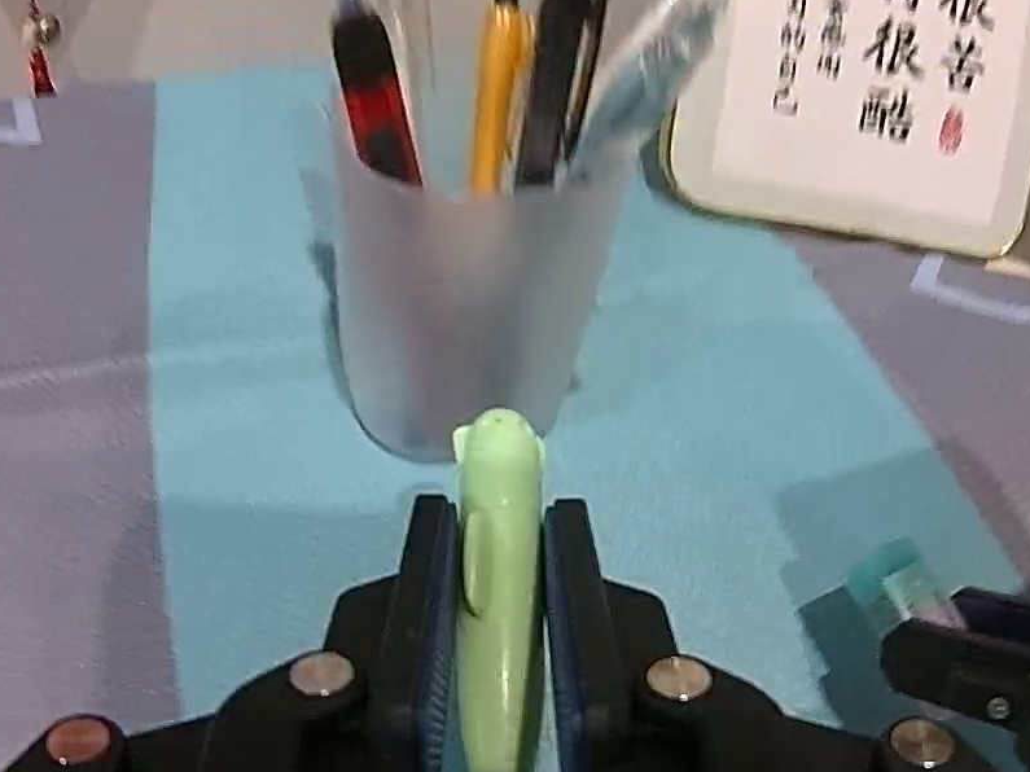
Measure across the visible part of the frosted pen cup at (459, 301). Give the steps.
Physical size ≈ 6.6 cm
Opposite edges: (334, 283), (587, 320)
Apparent size = √((587 - 334)² + (320 - 283)²) = 256 px
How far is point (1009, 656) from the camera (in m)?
0.133
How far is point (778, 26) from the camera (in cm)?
30.4
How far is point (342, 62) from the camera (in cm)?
17.3
